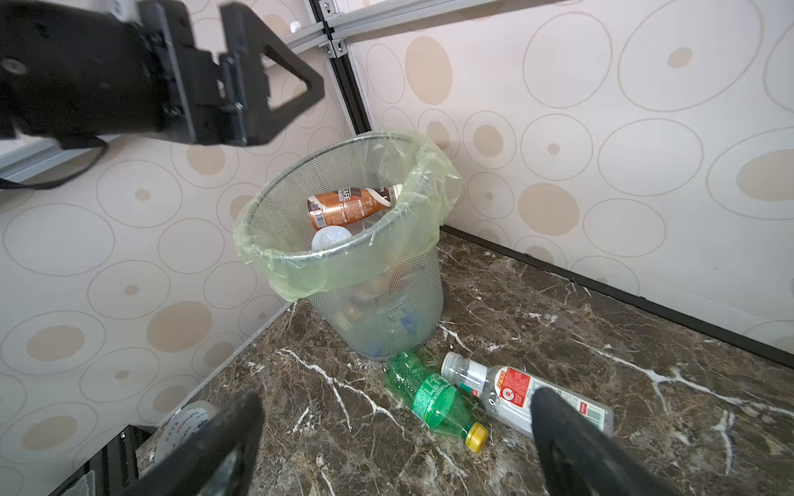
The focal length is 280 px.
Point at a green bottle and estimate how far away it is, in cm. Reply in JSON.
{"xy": [434, 398], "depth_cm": 36.9}
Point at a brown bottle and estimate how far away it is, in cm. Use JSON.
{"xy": [340, 207], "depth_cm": 45.7}
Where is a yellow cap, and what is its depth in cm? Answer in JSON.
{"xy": [478, 435], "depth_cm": 34.4}
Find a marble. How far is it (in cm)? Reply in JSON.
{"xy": [701, 400], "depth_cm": 34.5}
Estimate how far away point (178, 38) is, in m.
0.14
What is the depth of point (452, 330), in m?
0.50
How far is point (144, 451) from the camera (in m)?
0.50
